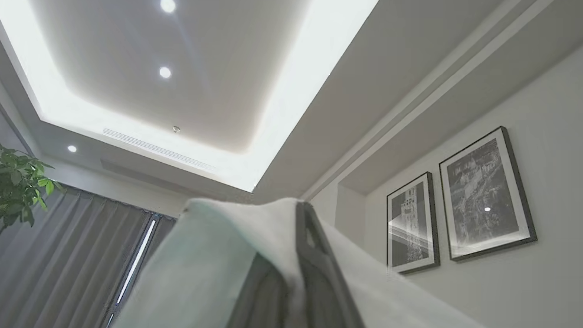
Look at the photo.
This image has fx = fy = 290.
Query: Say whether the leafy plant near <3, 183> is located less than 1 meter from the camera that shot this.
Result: no
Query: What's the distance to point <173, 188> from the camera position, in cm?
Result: Depth: 359.7 centimeters.
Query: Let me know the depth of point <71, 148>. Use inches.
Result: Close to 124.8 inches.
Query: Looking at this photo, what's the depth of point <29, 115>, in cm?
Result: About 278.9 centimeters from the camera.
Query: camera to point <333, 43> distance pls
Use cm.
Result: 185.2 centimeters, roughly.
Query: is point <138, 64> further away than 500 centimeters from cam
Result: no
